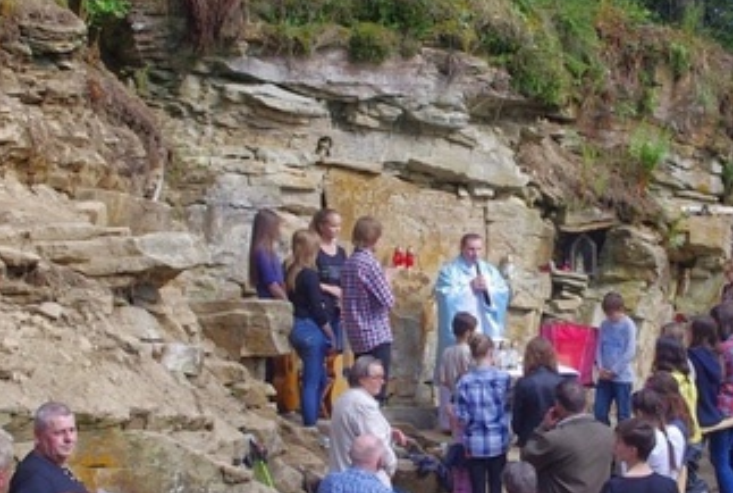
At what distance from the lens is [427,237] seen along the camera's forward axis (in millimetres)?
15586

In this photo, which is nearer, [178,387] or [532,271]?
[178,387]

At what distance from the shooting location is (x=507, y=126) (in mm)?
17036

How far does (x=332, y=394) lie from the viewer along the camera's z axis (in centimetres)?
1256

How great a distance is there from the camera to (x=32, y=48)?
41.2ft

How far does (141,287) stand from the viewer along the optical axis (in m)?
10.3

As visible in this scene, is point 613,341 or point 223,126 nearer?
point 613,341

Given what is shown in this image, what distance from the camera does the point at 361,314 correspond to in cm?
1101

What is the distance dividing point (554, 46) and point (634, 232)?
8.84ft

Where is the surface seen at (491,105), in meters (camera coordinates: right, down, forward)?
(1.58, -1.77, 16.63)

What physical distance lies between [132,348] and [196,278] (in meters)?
2.36

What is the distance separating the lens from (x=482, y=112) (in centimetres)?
1659

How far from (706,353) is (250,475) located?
3995mm

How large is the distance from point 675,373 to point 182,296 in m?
4.14

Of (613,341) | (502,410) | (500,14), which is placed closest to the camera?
(502,410)

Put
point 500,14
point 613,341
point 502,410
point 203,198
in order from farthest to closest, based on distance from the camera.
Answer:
point 500,14 > point 203,198 > point 613,341 > point 502,410

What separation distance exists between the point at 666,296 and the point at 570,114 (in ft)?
9.21

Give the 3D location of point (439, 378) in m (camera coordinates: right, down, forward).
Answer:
(0.61, 1.10, 11.05)

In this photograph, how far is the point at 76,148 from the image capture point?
39.6ft

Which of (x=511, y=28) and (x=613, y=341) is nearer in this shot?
(x=613, y=341)

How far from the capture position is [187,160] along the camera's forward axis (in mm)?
14261

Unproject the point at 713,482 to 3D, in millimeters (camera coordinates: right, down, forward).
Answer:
(3330, 2265, 12444)

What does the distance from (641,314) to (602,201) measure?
1.60m
